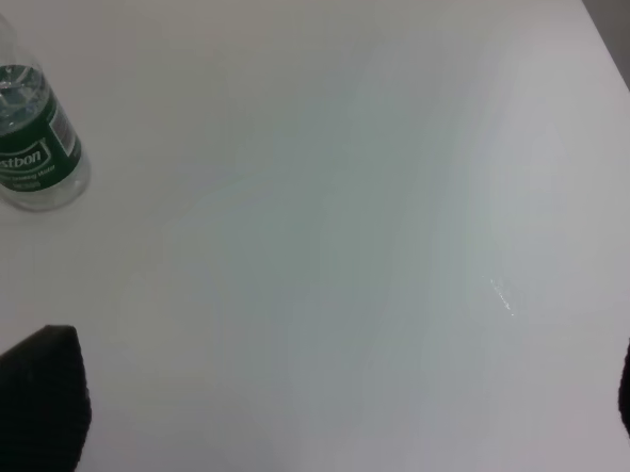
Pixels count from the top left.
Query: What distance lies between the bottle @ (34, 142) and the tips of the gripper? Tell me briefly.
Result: Around 29.5 centimetres to the bottle @ (34, 142).
